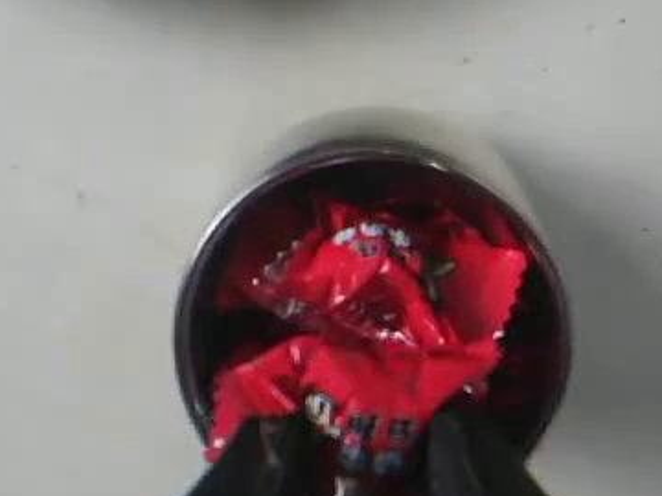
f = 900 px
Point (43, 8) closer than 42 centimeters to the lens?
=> yes
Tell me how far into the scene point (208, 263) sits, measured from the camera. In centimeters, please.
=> approx. 14.1 centimeters
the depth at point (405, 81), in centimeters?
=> approx. 21.1 centimeters
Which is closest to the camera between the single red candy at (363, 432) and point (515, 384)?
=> the single red candy at (363, 432)
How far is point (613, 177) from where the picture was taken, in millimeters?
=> approx. 212 millimeters
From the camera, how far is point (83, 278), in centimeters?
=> approx. 22.7 centimeters
